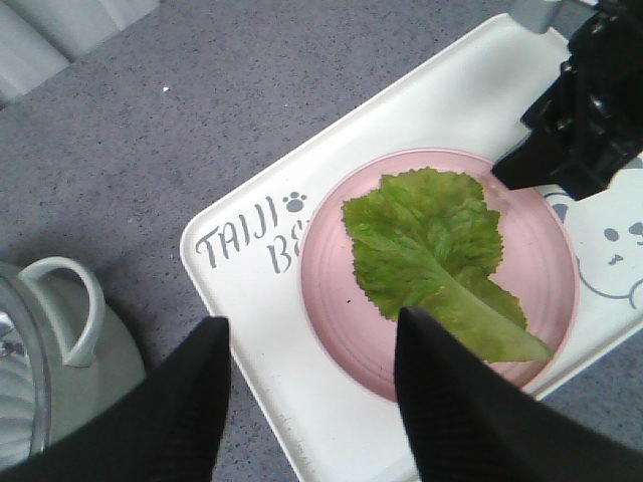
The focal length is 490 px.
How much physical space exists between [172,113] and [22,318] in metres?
0.262

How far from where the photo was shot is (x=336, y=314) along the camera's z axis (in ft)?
1.288

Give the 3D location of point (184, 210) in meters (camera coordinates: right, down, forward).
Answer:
(-0.114, -0.008, 0.453)

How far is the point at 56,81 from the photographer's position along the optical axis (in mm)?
543

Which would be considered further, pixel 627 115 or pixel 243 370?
pixel 243 370

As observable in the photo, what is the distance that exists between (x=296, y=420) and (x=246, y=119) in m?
0.271

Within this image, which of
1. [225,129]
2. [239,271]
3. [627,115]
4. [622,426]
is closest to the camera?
[627,115]

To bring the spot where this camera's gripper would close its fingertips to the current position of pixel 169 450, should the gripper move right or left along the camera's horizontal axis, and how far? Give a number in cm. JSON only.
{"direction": "left", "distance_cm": 2.0}

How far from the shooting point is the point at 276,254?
1.374ft

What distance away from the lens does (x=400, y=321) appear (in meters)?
0.113

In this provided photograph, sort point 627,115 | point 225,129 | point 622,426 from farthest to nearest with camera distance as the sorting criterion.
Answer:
1. point 225,129
2. point 622,426
3. point 627,115

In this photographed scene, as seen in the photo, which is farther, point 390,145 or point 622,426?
point 390,145

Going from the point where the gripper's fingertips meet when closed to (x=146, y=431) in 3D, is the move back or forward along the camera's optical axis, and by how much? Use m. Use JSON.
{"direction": "back", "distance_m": 0.050}

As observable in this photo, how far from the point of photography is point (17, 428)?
0.361 metres

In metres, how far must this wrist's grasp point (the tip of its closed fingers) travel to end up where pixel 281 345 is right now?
0.281

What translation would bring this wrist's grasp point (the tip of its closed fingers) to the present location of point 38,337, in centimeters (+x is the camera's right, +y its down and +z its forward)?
(-15.7, 3.8, 16.9)

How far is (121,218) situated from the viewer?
1.523 feet

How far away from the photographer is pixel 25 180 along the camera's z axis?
50.3 cm

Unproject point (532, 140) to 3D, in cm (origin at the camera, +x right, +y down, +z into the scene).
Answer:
(13.3, -4.8, 29.9)

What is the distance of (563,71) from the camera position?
11.53 inches

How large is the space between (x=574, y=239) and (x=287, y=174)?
23.4 centimetres

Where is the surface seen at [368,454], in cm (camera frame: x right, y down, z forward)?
(4.1, 16.5, 35.3)

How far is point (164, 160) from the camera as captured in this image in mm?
478

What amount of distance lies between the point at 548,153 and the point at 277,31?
0.312 metres

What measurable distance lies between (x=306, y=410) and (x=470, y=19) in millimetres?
374

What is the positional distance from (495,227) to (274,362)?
7.83 inches
